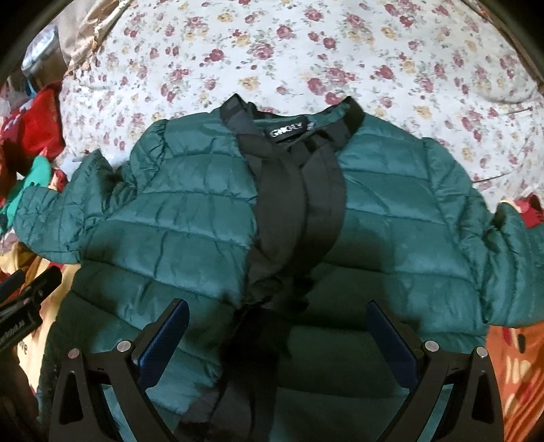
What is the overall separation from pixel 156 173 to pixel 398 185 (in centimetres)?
27.6

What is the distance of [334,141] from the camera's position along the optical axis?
0.199m

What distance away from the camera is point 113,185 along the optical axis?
8.28 inches

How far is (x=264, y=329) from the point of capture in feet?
0.428

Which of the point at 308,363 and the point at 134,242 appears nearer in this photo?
the point at 308,363

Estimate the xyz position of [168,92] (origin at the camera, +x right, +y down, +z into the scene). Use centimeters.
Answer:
(-17.8, -25.0, 25.5)

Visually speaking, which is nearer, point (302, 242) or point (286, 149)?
point (302, 242)

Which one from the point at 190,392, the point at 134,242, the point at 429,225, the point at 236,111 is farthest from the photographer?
the point at 236,111

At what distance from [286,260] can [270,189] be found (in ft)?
0.231

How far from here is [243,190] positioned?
0.652 ft

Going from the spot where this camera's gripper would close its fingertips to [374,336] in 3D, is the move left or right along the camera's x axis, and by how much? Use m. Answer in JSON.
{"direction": "right", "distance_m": 0.051}

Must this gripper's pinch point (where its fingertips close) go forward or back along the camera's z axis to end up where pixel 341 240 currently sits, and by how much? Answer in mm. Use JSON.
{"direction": "forward", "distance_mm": 35}

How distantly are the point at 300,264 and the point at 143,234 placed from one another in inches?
6.03

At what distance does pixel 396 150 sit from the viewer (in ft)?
0.603

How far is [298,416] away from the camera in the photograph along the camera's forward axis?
0.307ft

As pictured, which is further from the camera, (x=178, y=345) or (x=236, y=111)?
(x=236, y=111)

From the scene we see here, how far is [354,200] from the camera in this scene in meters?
0.179

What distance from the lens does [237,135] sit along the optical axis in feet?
0.692

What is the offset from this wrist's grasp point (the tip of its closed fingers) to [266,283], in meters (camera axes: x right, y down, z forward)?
(-0.006, -0.007, 0.017)

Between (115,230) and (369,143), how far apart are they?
29.2 cm

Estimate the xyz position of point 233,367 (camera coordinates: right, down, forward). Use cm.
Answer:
(-2.5, 7.9, 11.3)

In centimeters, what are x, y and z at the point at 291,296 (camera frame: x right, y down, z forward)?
(1.2, 3.9, 14.4)

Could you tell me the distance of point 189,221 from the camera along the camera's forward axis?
18.8 cm

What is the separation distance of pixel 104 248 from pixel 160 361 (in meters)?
0.173

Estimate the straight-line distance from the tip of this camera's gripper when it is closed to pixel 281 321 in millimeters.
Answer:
19

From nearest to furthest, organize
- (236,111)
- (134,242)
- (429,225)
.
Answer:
(429,225) → (134,242) → (236,111)

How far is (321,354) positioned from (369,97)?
302 millimetres
